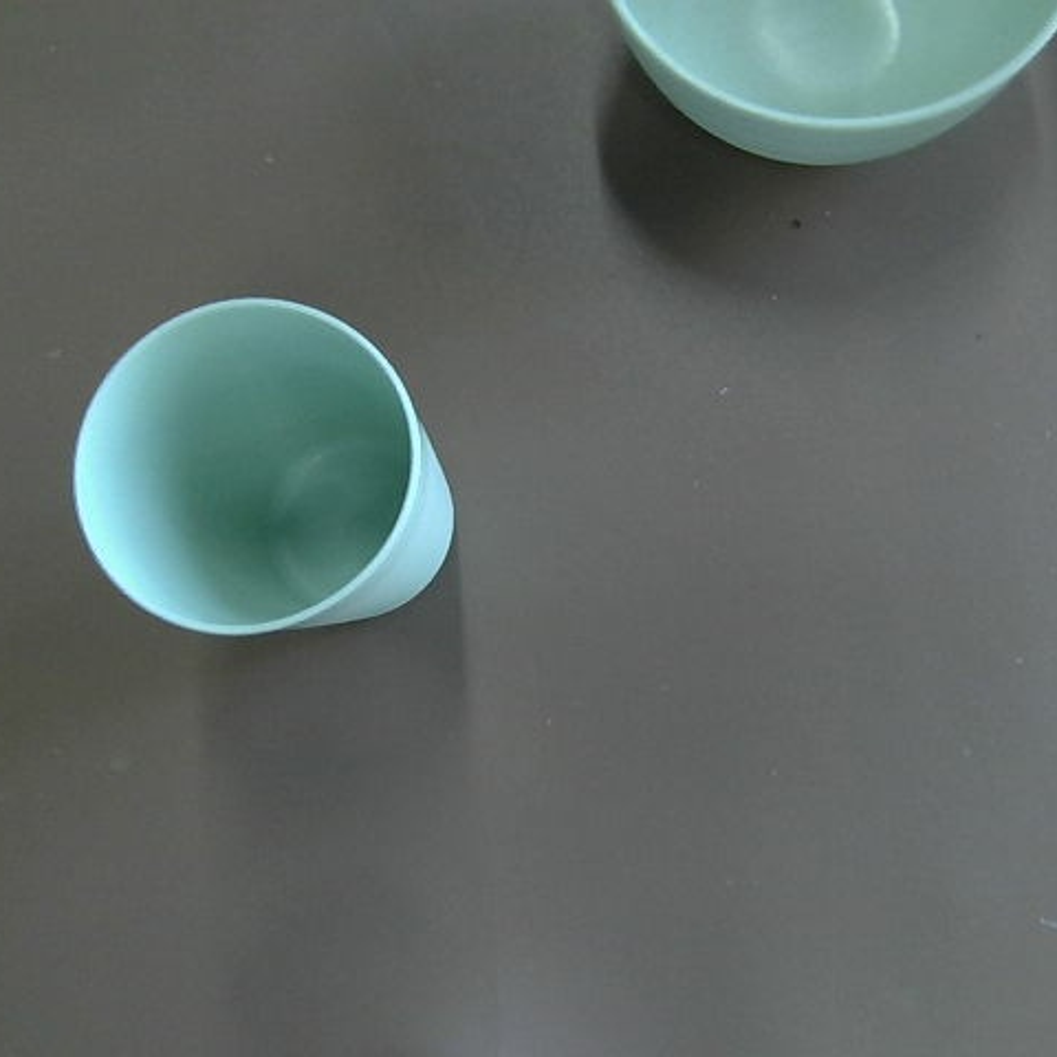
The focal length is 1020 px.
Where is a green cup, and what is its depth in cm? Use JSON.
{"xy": [265, 489], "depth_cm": 29.8}
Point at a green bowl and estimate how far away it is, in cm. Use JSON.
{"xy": [811, 82], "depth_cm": 31.6}
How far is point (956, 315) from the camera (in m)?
0.309
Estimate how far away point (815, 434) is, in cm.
30.4
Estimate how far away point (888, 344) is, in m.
0.308
